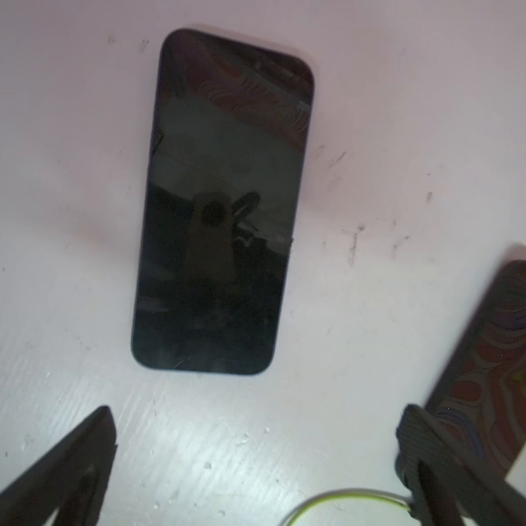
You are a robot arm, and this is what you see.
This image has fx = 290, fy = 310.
[request] Describe the move, relative to the hand, that would put the fingertips at the phone @ column 234, row 90.
[reply] The phone @ column 234, row 90 is 9 millimeters left, 92 millimeters up and 89 millimeters forward.
